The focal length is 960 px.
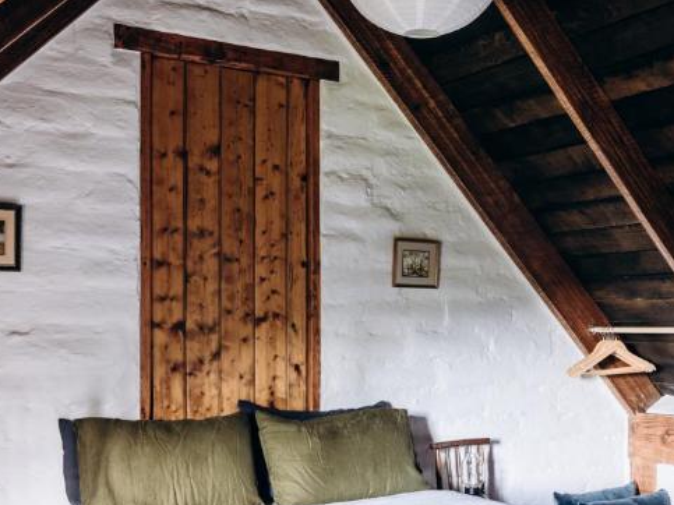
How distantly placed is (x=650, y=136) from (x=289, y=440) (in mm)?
1830

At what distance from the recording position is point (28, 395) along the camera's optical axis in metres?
3.52

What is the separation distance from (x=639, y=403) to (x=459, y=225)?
146 cm

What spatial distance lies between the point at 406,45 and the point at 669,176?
1276 millimetres

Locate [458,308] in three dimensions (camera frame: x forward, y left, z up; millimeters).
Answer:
(4578, -586, -274)

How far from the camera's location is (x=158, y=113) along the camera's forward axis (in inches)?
152

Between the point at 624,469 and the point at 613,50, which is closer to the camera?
the point at 613,50

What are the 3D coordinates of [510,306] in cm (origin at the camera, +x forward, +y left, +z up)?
(475, -87, -27)

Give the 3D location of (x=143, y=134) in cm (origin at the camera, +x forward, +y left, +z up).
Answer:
(382, 76, 45)

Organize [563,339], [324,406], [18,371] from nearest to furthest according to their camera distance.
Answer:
[18,371] < [324,406] < [563,339]

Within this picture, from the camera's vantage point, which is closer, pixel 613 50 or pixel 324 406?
pixel 613 50

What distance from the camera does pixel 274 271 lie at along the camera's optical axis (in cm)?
408

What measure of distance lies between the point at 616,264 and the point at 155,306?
2154 mm

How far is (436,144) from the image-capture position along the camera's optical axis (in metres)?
4.48

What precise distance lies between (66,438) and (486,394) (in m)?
2.08

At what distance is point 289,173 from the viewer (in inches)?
164

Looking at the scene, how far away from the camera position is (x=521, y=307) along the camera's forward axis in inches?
188

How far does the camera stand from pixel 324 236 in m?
4.22

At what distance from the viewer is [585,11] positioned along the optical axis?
3.48 m

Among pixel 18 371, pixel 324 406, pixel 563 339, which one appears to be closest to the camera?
pixel 18 371

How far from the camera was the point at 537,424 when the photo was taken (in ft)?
15.7

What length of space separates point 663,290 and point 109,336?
2.48 metres

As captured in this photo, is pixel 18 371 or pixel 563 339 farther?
pixel 563 339
